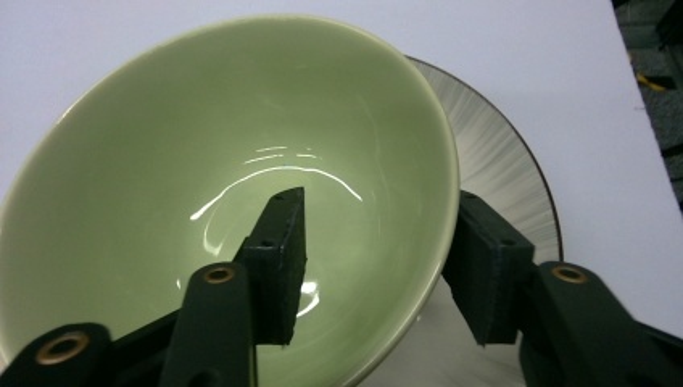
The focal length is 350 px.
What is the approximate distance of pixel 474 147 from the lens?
0.480ft

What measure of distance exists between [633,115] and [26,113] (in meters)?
0.34

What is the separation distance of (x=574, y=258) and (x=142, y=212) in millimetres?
165

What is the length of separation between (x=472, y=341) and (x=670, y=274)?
3.06 inches

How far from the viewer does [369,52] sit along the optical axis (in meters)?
0.11

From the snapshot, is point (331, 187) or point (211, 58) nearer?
point (211, 58)

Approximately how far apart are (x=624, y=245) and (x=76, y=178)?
0.19m

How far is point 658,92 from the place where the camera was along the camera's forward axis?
948mm

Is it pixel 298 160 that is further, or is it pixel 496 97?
pixel 496 97

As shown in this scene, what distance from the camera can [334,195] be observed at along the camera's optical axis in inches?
5.72

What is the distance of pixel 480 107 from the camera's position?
0.477 ft

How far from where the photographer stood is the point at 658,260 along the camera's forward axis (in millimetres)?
128

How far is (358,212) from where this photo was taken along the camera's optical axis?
0.460ft

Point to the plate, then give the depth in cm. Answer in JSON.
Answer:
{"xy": [508, 170], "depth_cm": 13.6}

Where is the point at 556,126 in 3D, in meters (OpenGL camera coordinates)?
(0.100, 0.031, -0.162)

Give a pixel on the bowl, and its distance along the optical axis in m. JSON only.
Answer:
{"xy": [200, 145], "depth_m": 0.140}

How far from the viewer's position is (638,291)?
12.5 centimetres

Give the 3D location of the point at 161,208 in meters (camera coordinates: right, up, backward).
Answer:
(-0.070, -0.006, -0.137)

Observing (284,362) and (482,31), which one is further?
(482,31)
